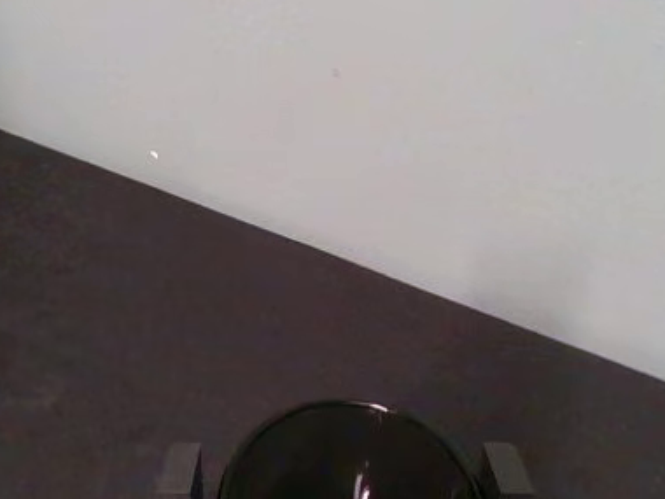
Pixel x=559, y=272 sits 12.1 inches from the camera.
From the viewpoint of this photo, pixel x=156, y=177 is 15.1 inches away.
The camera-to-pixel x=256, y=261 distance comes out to 13.4 inches.
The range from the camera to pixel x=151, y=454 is 9.7 inches.
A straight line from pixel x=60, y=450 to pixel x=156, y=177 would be 7.1 inches long.
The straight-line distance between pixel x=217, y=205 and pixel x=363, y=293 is 3.9 inches.
